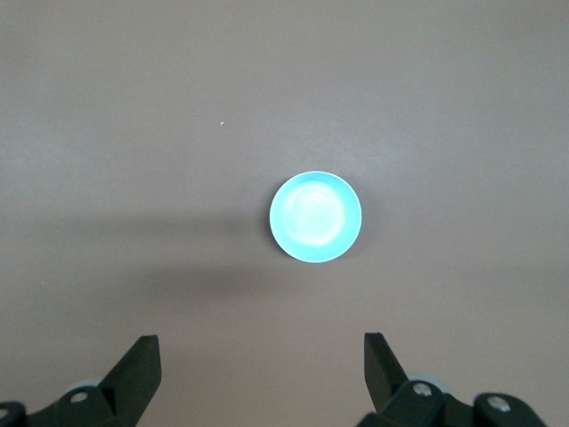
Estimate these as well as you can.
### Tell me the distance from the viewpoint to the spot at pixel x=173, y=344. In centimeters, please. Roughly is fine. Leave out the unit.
50

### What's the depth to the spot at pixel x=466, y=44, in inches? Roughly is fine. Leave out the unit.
19

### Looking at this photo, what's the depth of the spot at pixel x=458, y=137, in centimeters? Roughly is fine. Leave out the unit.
49

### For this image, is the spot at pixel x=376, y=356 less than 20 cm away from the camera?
yes

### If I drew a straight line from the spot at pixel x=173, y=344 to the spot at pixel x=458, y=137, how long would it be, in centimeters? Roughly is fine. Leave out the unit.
50

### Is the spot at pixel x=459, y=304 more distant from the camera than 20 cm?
yes

